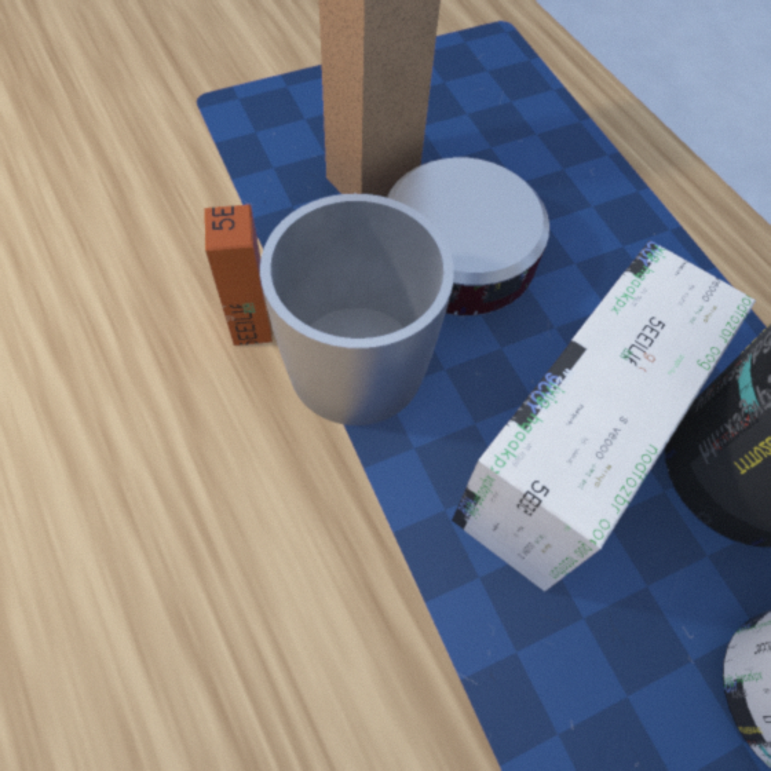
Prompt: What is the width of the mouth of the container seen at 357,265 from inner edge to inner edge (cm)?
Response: 7 centimetres

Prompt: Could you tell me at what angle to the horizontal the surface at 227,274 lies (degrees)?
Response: 90°

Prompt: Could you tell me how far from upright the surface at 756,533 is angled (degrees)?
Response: 0°

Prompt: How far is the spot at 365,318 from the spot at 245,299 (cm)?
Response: 6 centimetres

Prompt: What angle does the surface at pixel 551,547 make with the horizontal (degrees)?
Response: 90°

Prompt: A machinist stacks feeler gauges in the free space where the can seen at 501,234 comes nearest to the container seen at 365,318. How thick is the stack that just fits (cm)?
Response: 1 centimetre

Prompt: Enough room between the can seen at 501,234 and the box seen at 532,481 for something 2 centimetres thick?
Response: yes

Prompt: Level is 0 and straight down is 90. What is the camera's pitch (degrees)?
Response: 62°

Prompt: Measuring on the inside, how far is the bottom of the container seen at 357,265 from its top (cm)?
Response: 7 centimetres

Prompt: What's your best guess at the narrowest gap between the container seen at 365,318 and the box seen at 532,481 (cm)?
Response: 5 centimetres

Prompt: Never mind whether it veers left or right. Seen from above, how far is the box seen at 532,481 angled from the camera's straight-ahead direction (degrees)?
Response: 33°

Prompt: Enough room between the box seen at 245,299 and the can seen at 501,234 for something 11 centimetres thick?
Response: no

